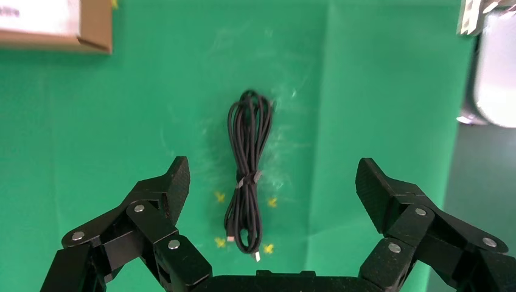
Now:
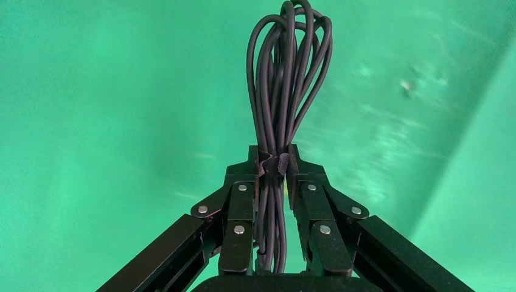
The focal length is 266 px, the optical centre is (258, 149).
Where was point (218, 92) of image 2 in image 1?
[144, 156]
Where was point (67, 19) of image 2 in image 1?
[27, 137]
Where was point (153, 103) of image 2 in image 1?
[103, 177]
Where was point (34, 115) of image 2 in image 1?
[22, 209]
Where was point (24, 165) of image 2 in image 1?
[24, 248]
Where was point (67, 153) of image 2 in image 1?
[53, 230]
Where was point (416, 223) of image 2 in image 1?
[309, 207]
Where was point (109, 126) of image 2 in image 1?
[77, 202]
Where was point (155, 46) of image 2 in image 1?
[93, 138]
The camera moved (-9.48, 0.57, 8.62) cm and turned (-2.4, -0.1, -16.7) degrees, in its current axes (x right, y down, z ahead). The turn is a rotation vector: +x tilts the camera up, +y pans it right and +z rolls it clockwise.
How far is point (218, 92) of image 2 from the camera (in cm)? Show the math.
Same point in image 1: (144, 156)
Lens distortion: small
With the camera's turn undone = (144, 156) rotated by (2.4, 0.1, 16.7) degrees = (149, 112)
Disparity in x = 149 - 218 = -69 px
Pixels from centre = 149 - 258 = -109 px
Depth = (focal length * move right - pixels from centre * move ahead) / disparity = (266 * (-9.48) - (-109) * 8.62) / (-69) = (-2521.68 - (-939.58)) / (-69) = -1582.1 / (-69) = 22.9 cm
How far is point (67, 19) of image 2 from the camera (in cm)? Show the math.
Same point in image 1: (27, 137)
Lens distortion: small
With the camera's turn undone = (27, 137) rotated by (2.4, 0.1, 16.7) degrees = (41, 60)
Disparity in y = 60 - 19 = 41 px
Pixels from centre = 60 - 149 = -89 px
Depth = (focal length * move down - pixels from centre * move ahead) / disparity = (266 * 0.57 - (-89) * 8.62) / 41 = (151.62 - (-767.18)) / 41 = 918.8 / 41 = 22.4 cm
